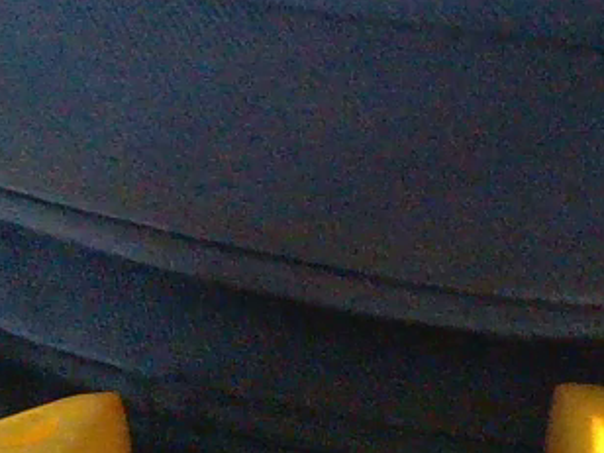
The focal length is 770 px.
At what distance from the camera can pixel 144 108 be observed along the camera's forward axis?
105mm

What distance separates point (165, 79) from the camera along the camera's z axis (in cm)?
10.4

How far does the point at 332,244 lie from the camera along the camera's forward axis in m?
0.096

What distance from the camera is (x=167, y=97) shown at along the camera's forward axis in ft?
0.341

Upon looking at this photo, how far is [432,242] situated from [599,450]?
0.029 metres

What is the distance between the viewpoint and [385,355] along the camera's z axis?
10.4 centimetres

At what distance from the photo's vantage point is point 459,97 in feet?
0.311

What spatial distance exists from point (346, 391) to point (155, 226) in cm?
3.4

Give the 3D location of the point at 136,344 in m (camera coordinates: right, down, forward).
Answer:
(-0.024, 0.017, 0.114)

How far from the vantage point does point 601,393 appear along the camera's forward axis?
0.088 m

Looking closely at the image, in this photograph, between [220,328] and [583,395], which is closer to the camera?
[583,395]

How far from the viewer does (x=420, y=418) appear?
10.4 centimetres

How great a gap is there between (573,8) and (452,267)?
0.034 meters

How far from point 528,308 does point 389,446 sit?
0.094 feet

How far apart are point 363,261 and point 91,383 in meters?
0.048

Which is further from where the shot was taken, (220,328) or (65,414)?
(220,328)

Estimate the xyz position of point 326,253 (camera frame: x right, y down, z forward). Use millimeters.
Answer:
(3, 3, 96)

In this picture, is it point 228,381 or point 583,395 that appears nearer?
point 583,395

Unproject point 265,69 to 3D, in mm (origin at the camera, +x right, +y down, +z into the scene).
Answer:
(-5, -21, 101)

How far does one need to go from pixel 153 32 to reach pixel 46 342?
0.163 ft

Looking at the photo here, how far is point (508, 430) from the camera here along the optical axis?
102 mm
